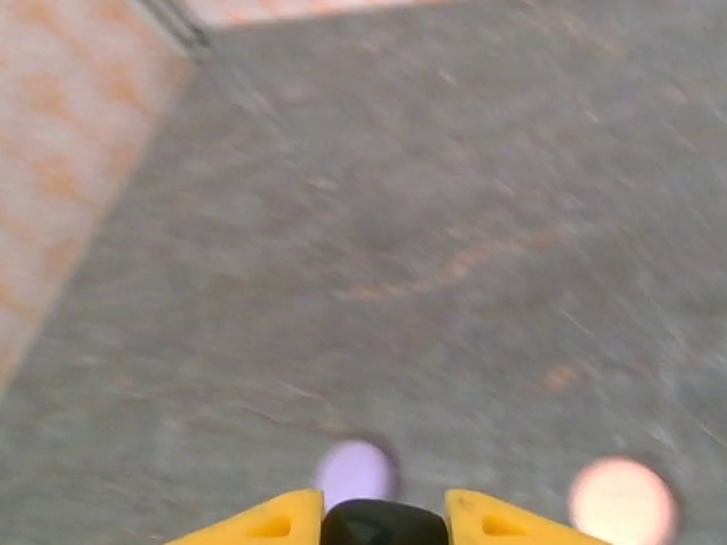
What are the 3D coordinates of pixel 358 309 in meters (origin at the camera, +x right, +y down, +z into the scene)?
(-0.004, 0.027, 0.506)

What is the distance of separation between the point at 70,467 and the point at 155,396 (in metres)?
0.10

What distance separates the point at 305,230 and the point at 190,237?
0.14 metres

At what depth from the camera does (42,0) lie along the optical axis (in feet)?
2.51

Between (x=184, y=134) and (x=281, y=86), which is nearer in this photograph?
(x=281, y=86)

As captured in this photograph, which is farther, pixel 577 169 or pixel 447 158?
pixel 447 158

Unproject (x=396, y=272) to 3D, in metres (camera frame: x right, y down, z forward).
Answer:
(0.025, 0.000, 0.506)

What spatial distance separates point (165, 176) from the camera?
28.88 inches

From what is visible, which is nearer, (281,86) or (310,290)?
(310,290)

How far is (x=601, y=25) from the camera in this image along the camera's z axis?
0.53 m

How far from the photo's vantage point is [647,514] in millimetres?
324

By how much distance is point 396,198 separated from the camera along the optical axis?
0.54 meters

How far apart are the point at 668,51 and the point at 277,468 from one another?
1.324 feet

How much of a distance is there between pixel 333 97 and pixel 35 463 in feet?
1.39

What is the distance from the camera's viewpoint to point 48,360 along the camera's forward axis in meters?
0.68

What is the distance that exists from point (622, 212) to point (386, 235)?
6.97 inches

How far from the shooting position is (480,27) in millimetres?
595

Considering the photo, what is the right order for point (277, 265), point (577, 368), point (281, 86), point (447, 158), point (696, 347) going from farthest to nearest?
point (281, 86)
point (277, 265)
point (447, 158)
point (577, 368)
point (696, 347)

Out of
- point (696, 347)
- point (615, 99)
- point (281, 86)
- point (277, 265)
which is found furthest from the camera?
point (281, 86)

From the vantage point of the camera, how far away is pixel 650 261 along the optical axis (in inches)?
16.06

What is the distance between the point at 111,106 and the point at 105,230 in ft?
0.63

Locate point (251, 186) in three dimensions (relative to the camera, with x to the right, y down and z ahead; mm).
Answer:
(-105, -81, 648)

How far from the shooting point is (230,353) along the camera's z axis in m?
0.55
